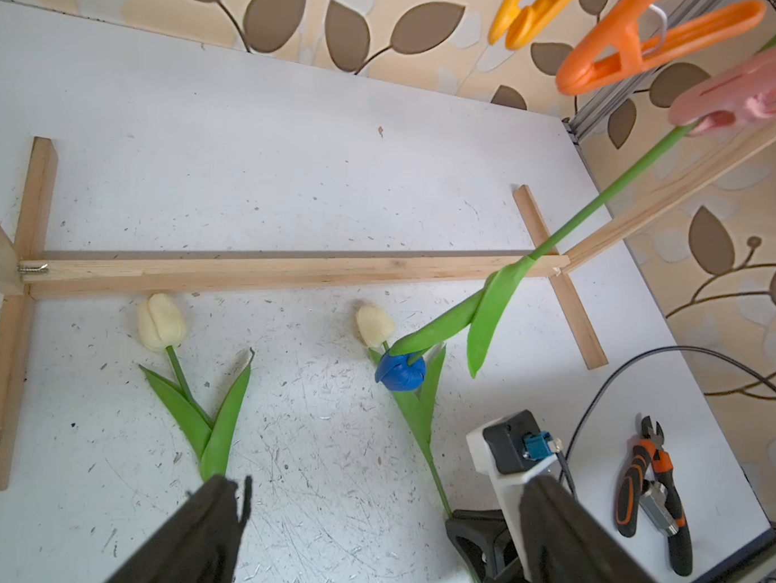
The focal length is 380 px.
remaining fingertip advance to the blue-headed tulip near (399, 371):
0.171 m.
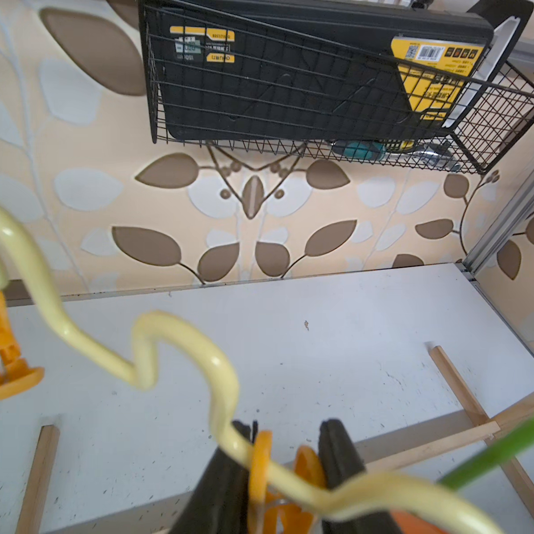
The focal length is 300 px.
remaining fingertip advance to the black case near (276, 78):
0.187 m.
